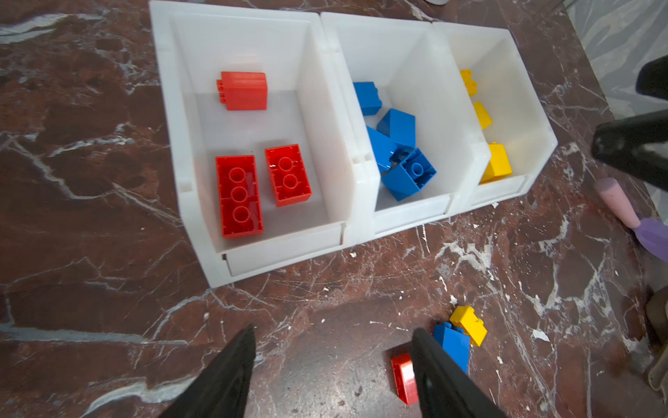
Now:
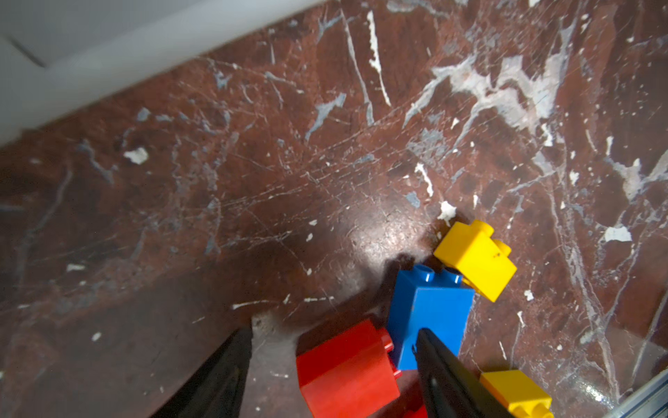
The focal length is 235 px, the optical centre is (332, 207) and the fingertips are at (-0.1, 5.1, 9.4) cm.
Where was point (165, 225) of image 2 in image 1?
[355, 280]
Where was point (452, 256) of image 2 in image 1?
[458, 319]
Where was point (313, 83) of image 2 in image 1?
[405, 241]
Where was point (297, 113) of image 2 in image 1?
[400, 250]
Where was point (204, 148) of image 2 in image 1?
[371, 256]
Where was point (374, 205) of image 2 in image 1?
[424, 290]
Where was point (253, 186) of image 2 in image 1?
[384, 272]
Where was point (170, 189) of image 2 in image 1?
[359, 267]
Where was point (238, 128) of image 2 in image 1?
[382, 251]
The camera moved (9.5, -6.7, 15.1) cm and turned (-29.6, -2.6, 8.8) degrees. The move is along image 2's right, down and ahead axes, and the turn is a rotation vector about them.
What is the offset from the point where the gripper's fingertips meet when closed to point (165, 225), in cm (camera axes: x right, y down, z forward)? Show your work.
Same point in image 1: (355, 280)
Lens distortion: small
Without the rotation = (355, 280) rotated by (29.6, 2.6, -8.8) degrees = (367, 151)
Disparity in x = 367 - 165 = 202 px
Pixels from centre = 367 - 332 = 35 px
Depth = (focal length · move right - pixels from centre · move ahead) / disparity = (235 · 9.5 - 35 · 15.1) / 202 = (2232.5 - 528.5) / 202 = 1704 / 202 = 8.4 cm
Right of the camera = (x - centre x) · depth / focal length = (165 - 332) · 8.4 / 235 = -6.0 cm
Down from the camera = (y - centre y) · depth / focal length = (225 - 207) · 8.4 / 235 = 0.6 cm
From the fingertips = (right, down, depth) - fingertips = (-6.0, 0.6, 8.4) - (-0.1, 5.1, 9.4) = (-5.9, -4.5, -1.0) cm
Between the fingers? no
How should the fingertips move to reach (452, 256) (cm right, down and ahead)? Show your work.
Same point in image 1: (458, 319)
Lens distortion: small, but non-square pixels can throw off triangulation
Estimated depth ≈ 10.6 cm
Right of the camera ≈ 5.4 cm
Down from the camera ≈ 2.0 cm
From the fingertips = (right, down, depth) - fingertips = (5.4, 2.0, 10.6) - (-0.1, 5.1, 9.4) = (5.5, -3.1, 1.2) cm
Between the fingers? no
